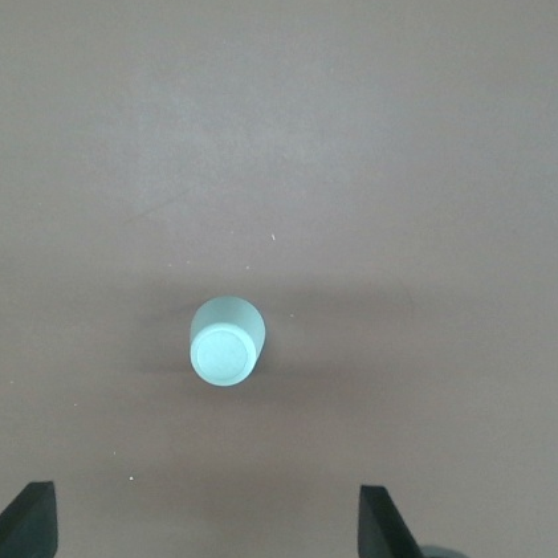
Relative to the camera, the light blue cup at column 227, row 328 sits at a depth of 43.3 cm.
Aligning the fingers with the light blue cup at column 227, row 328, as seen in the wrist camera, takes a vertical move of 1.4 cm up.
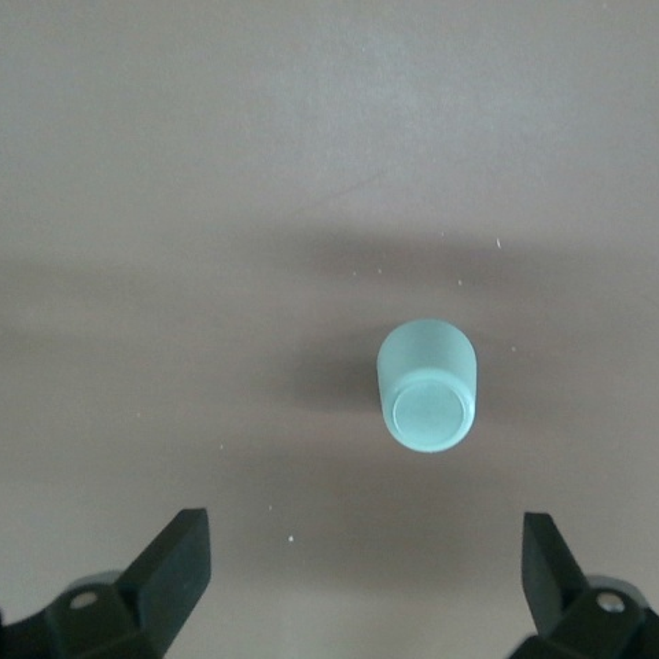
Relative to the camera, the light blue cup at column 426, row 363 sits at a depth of 33.1 cm.
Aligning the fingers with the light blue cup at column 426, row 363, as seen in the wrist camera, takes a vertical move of 2.1 cm up.
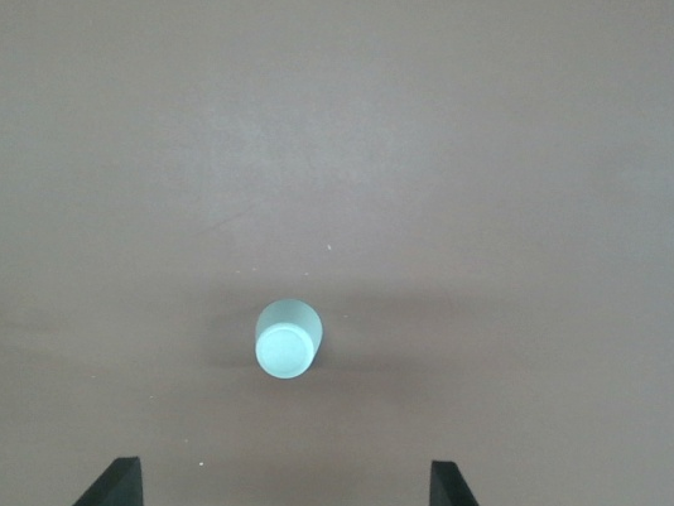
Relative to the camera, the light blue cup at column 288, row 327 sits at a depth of 47.0 cm.
